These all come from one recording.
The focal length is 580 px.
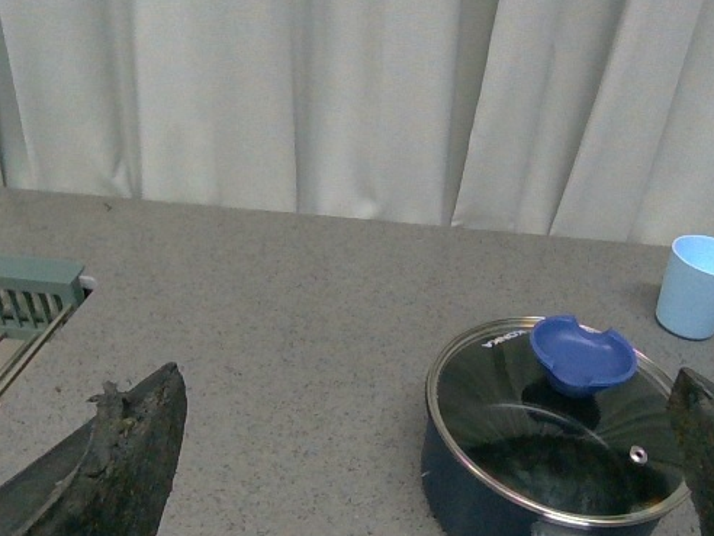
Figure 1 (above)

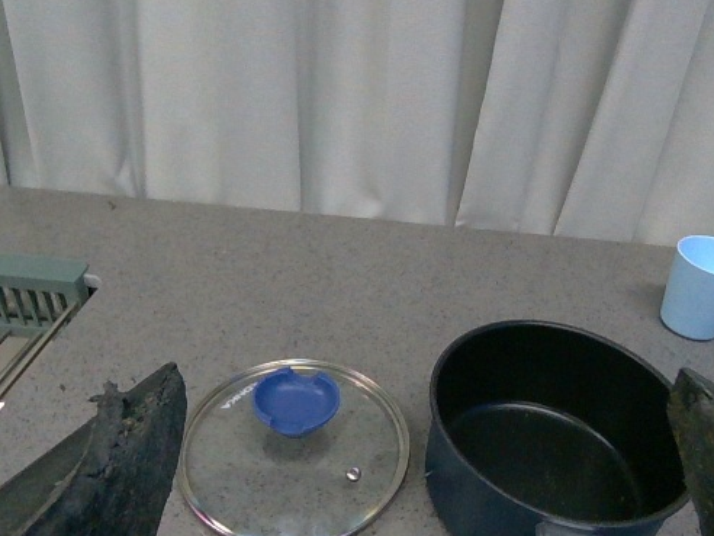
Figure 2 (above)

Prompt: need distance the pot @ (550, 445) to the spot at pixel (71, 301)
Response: 49.0 centimeters.

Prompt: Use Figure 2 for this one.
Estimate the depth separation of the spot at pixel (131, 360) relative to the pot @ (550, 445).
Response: 7.6 centimeters.

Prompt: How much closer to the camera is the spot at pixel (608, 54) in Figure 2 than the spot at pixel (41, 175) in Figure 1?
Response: 14.1 centimeters.

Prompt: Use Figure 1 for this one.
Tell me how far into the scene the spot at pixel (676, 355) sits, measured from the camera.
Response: 54.9 centimeters.

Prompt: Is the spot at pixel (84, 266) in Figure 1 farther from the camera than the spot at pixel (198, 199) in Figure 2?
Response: No.

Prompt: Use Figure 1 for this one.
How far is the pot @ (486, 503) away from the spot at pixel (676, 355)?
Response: 33.4 centimeters.

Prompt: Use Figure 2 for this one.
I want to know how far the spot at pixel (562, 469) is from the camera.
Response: 40.9 centimeters.

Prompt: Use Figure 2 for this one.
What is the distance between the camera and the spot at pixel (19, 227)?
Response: 69.1 centimeters.

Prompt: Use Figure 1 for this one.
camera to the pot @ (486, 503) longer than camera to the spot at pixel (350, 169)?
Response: No.

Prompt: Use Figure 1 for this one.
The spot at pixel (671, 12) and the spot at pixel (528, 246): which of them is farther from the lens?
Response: The spot at pixel (528, 246).

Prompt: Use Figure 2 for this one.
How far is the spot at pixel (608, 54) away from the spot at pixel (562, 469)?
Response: 44.5 centimeters.

